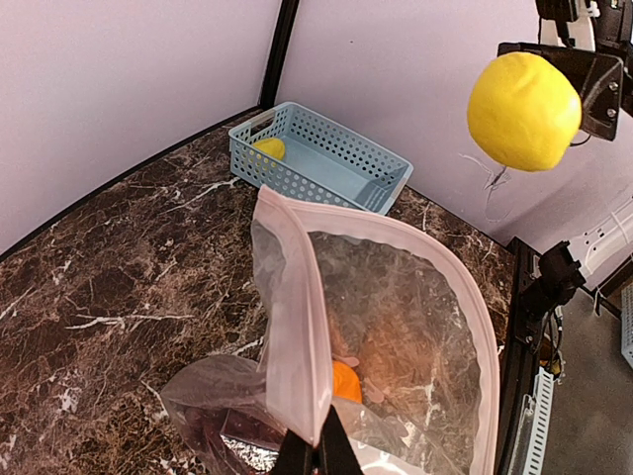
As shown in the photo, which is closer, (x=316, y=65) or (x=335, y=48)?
(x=335, y=48)

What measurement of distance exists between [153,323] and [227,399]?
0.14 meters

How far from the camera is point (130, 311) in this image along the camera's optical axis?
381 millimetres

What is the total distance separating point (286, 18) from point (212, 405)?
2.599 feet

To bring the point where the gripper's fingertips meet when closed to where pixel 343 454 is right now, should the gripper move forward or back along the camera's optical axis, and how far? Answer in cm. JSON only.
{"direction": "back", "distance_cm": 2.8}

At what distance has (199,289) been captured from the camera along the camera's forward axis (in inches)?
16.94

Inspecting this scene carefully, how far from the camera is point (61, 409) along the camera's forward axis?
0.898 ft

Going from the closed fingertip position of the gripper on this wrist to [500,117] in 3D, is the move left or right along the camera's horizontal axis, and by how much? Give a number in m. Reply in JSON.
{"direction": "right", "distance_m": 0.111}

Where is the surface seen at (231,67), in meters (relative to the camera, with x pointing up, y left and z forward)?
(0.377, 0.168, 0.672)

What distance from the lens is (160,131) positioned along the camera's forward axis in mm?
598

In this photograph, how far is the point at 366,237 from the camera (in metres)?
0.16

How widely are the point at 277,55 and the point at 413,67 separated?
13.25 inches

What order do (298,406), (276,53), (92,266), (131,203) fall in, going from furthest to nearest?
(276,53), (131,203), (92,266), (298,406)

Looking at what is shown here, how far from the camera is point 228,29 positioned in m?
0.59

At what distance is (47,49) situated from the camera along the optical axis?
30.2 cm

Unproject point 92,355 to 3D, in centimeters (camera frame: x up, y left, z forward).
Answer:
(-13.7, 25.3, 32.7)

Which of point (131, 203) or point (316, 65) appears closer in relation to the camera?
point (131, 203)

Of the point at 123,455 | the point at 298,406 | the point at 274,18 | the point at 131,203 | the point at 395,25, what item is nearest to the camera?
the point at 298,406

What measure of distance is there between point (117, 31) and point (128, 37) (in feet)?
0.08

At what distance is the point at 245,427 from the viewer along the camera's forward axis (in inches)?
12.02

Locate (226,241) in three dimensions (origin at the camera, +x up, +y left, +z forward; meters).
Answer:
(-0.004, 0.121, 0.498)

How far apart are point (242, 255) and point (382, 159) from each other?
0.34m

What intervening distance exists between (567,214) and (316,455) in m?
0.82

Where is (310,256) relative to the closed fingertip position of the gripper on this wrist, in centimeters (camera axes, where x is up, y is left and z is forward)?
(4.8, 0.2, 2.0)

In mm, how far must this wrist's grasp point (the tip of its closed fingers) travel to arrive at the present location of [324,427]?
18

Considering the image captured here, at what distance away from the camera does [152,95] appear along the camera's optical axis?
1.729ft

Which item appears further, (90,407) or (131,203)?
(131,203)
